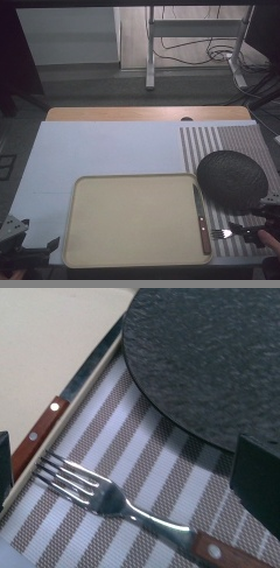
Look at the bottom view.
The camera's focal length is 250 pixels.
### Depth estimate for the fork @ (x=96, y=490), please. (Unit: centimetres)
16.6 cm

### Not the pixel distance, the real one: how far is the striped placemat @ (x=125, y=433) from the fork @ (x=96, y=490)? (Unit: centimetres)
4.6 cm

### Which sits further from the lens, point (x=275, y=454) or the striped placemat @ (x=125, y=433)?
The striped placemat @ (x=125, y=433)

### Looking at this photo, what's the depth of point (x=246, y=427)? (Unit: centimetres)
16.5 cm

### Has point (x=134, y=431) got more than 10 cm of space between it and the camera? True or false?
True

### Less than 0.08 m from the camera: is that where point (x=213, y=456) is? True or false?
False

